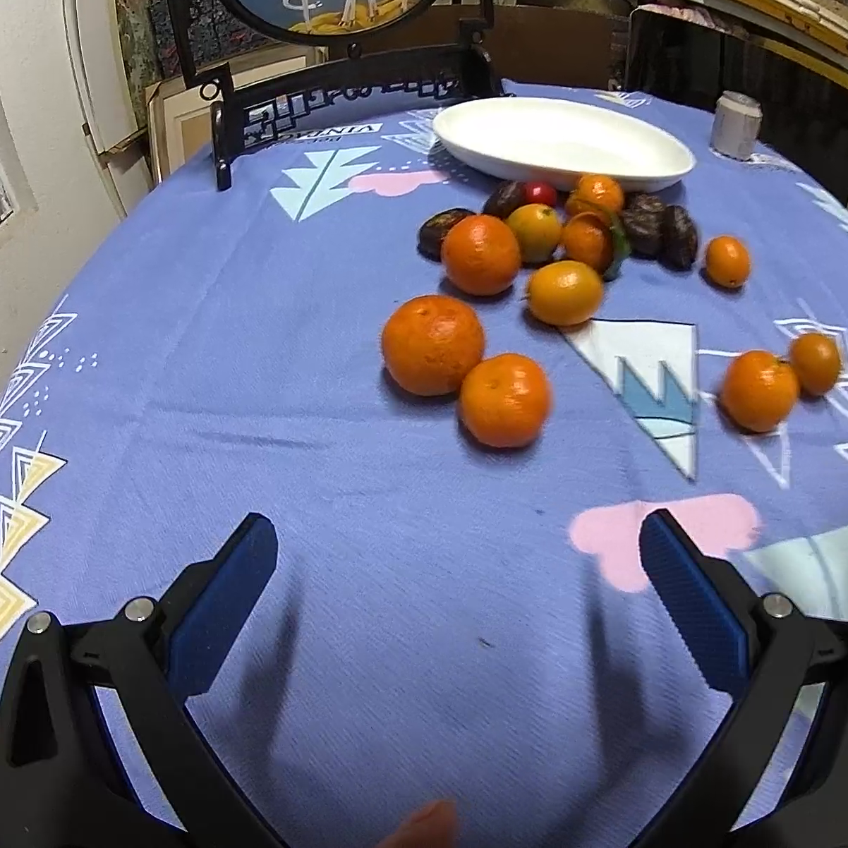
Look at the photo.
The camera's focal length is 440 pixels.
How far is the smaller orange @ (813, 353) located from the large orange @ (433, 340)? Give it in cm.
That's roughly 21 centimetres.

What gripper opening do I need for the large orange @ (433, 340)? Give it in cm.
Just about 4 centimetres.

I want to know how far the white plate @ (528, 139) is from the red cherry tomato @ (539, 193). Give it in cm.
I get 18 centimetres.

